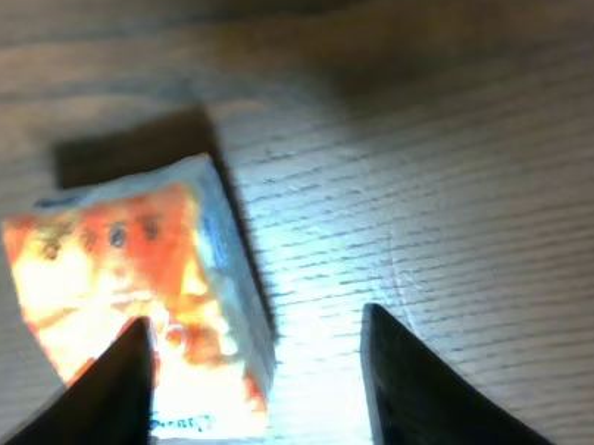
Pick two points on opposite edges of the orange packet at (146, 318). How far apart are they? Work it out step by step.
Physical span: about 5.9 cm
Edges: (42, 349), (257, 287)
Span in the image = sqrt((257 - 42)^2 + (349 - 287)^2) = 224 px
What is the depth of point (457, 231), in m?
0.135
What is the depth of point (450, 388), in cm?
6.3
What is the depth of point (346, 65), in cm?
12.3
